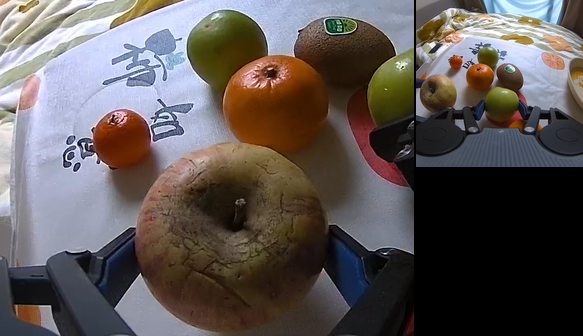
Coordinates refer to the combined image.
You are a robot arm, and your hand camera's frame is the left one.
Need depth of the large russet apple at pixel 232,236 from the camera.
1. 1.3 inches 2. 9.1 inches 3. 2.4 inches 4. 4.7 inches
4
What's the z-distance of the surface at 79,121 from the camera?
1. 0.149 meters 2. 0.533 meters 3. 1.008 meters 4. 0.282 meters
4
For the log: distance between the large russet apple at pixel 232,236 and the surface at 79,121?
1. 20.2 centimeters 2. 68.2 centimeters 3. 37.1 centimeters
1
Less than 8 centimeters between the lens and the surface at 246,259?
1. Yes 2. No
2
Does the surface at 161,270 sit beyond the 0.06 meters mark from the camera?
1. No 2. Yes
2
